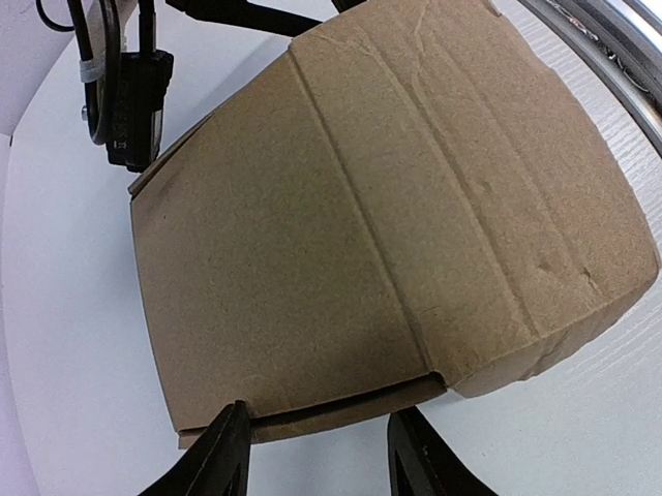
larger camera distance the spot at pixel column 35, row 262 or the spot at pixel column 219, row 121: The spot at pixel column 35, row 262.
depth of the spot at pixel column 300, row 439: 153 mm.
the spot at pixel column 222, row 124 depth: 107 mm.
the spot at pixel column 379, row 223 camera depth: 78 mm.
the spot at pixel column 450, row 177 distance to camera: 72 mm.
